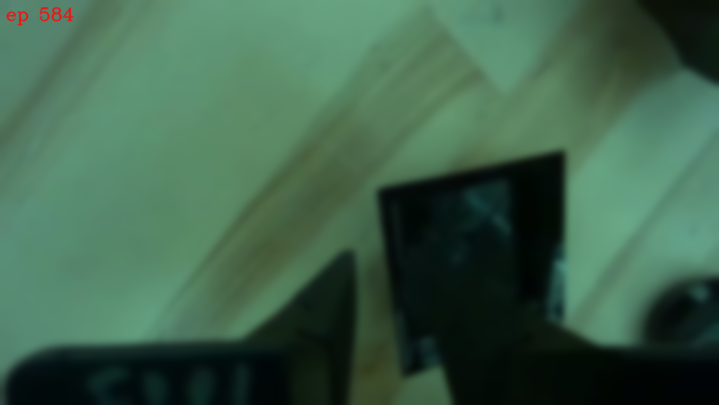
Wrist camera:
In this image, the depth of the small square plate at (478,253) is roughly 11.8cm.
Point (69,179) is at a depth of 8.9cm.
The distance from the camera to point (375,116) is 10.7cm.
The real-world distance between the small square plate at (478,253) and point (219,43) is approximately 9.7cm.
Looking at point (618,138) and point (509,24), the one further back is point (618,138).
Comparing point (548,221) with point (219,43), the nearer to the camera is point (219,43).
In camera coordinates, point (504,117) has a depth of 12.0cm.
